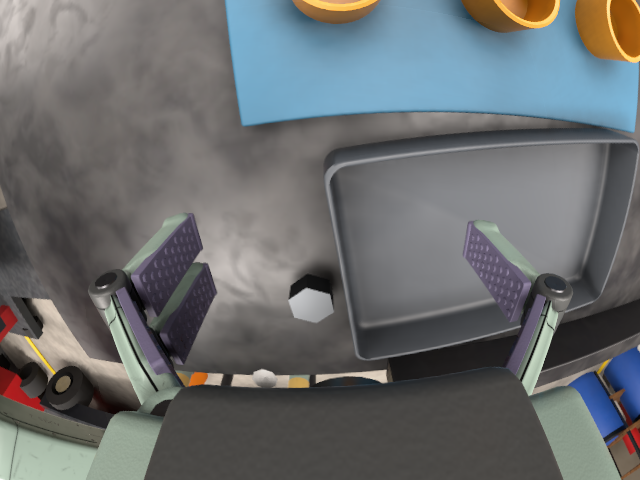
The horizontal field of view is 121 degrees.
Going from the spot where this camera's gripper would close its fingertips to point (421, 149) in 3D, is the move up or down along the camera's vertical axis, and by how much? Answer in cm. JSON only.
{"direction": "up", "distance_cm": 4.5}

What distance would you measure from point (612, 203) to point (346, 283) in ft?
0.71

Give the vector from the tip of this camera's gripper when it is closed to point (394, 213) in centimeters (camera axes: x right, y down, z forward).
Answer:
(3.8, -1.9, 4.7)

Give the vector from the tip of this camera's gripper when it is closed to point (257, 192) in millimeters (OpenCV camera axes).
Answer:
(-44, -31, 44)

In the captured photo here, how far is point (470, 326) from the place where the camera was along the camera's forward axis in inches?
7.91

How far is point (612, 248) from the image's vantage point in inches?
6.27

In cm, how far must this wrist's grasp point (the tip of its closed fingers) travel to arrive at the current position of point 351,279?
7.5

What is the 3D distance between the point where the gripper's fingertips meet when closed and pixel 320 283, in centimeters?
7.3

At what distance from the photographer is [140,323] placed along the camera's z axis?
0.06 meters

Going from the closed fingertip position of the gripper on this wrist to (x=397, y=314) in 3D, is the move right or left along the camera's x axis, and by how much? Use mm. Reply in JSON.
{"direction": "right", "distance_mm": 52}

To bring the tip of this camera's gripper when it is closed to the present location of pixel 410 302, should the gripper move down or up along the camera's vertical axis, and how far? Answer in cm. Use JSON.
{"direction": "down", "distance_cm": 4.3}

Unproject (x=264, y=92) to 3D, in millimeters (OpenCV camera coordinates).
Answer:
(-27, -73, 136)

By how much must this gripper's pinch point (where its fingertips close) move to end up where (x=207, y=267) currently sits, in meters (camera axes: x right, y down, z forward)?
(-0.060, 0.010, 0.003)

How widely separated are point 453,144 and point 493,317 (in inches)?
5.69

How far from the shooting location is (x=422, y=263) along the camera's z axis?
7.76 inches

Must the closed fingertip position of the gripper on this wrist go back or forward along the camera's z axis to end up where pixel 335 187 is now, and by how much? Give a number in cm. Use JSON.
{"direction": "forward", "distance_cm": 3.8}

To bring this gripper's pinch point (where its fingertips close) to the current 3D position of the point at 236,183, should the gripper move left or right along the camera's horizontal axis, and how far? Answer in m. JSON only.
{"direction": "left", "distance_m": 0.056}

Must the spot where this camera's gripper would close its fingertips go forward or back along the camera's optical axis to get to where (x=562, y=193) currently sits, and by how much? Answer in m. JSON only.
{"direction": "forward", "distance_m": 0.036}

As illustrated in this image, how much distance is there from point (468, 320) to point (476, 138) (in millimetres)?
137

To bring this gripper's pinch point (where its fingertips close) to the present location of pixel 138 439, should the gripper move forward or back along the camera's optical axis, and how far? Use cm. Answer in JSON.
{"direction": "back", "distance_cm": 9.8}
